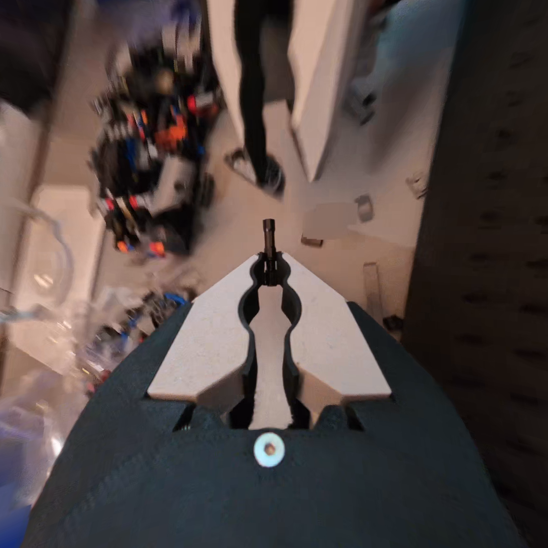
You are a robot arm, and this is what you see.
What's the distance from my viewpoint to the surface at x=480, y=253?
Answer:
0.128m.
What's the camera depth reading for the surface at x=385, y=299?
Answer:
0.163m.
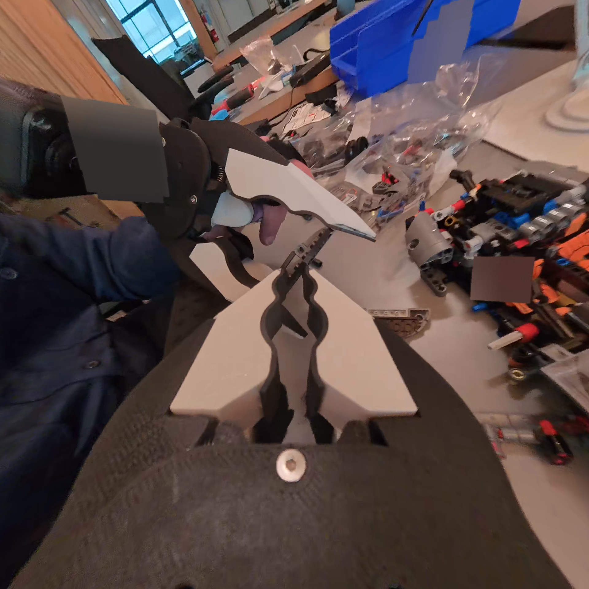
What's the distance from my viewpoint to the surface at x=109, y=262?
Answer:
0.360m.
What's the camera depth reading for the surface at x=62, y=355?
Answer:
0.290m.
